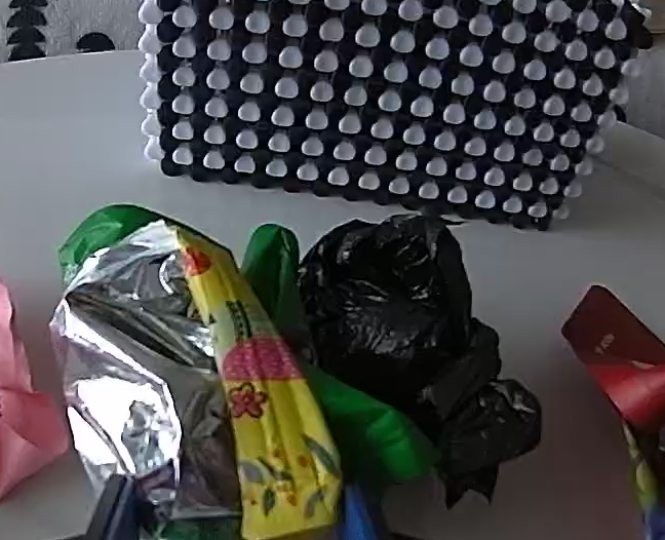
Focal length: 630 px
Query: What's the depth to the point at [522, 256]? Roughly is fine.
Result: 26 centimeters
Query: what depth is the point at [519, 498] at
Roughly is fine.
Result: 18 centimeters
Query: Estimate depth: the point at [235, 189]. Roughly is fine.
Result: 26 centimeters
